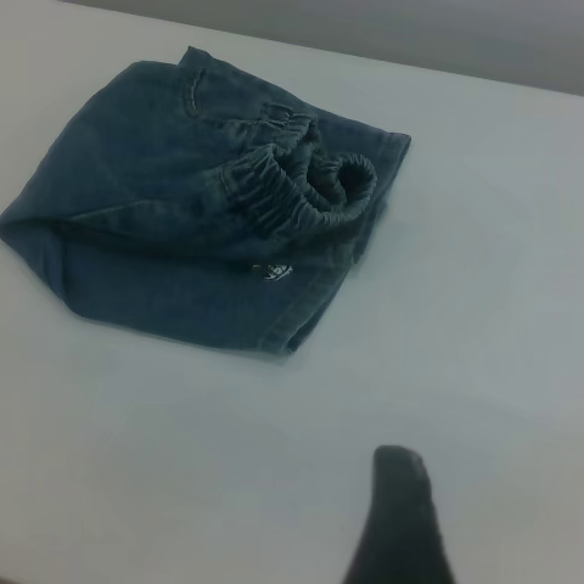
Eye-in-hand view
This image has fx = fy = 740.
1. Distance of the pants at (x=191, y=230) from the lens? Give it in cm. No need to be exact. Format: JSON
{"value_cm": 54}
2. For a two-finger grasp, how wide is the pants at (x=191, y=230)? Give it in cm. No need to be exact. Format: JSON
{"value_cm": 26}
